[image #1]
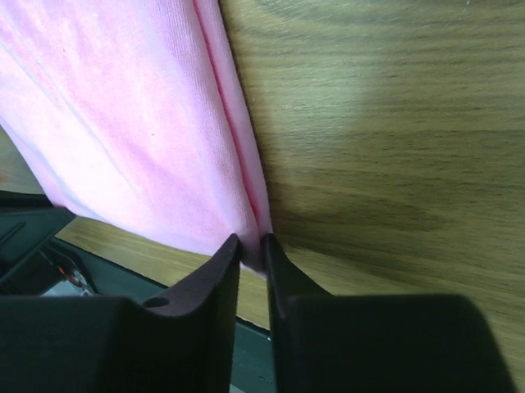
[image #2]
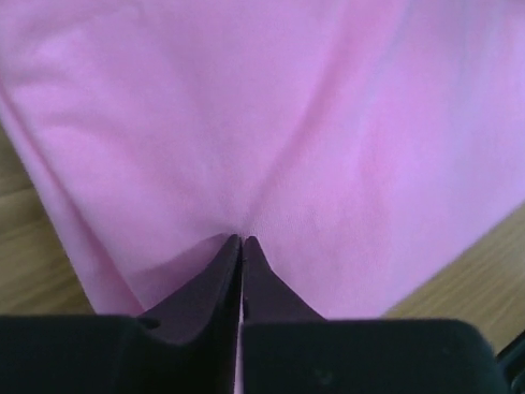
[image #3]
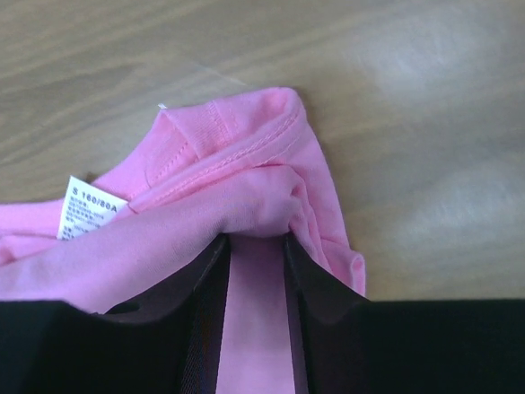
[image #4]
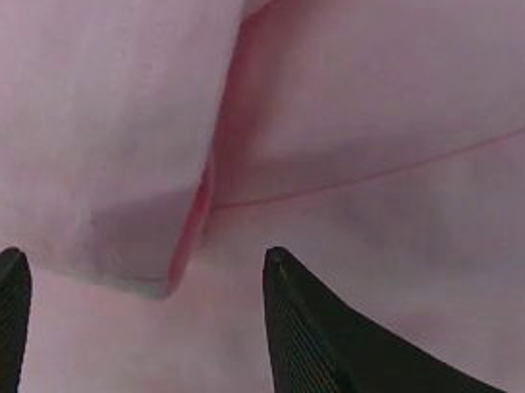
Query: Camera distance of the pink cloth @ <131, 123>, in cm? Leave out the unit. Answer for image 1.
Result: 14.9
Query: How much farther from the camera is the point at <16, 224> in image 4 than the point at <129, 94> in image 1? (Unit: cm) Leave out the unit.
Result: 4.0
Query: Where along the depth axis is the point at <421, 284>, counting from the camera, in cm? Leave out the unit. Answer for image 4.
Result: 17.4
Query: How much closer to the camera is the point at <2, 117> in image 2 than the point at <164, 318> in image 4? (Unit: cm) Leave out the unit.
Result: 8.7
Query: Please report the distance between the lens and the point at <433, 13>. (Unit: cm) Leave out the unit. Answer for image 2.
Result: 18.7
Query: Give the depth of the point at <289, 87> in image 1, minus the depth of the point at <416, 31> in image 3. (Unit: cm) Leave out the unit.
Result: -2.1
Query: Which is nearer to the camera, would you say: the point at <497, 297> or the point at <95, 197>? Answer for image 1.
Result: point at <497, 297>
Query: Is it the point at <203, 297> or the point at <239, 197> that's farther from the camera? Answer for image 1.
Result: point at <239, 197>
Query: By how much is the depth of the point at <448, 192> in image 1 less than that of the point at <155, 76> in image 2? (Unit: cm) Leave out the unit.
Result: 3.2
